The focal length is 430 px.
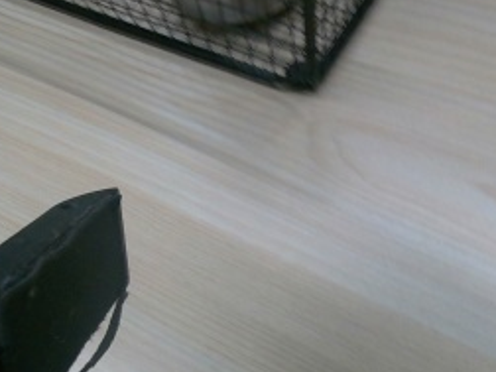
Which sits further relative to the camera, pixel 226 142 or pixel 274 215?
pixel 226 142

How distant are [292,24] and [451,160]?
4.79 inches

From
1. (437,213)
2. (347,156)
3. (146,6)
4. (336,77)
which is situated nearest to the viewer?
(437,213)

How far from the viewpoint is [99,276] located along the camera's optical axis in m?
0.07

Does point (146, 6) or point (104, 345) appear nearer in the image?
point (104, 345)

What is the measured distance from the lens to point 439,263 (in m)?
0.17

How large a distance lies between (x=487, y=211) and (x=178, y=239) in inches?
5.35

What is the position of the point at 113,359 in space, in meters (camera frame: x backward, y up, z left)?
(-0.172, -0.067, 0.051)

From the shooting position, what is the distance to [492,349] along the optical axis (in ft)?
0.49

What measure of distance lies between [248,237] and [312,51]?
9.9cm

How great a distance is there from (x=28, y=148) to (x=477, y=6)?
266mm

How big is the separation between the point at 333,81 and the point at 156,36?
0.11 metres

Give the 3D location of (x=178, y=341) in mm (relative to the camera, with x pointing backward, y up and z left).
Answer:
(-171, -60, 27)

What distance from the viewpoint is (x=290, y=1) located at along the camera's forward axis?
24.0 centimetres

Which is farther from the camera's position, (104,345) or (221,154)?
(221,154)

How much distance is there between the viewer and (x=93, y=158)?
223 mm

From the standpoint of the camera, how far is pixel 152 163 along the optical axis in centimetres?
21.6

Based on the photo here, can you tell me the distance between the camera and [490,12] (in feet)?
0.78

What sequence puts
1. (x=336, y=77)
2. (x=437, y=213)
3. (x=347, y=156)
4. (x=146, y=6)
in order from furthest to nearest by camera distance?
(x=146, y=6)
(x=336, y=77)
(x=347, y=156)
(x=437, y=213)

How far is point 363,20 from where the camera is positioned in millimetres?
246

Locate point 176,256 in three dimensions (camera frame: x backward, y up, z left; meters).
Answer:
(-0.189, -0.030, 0.030)

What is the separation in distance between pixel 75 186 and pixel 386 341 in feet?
0.52

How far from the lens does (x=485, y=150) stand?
0.19 metres
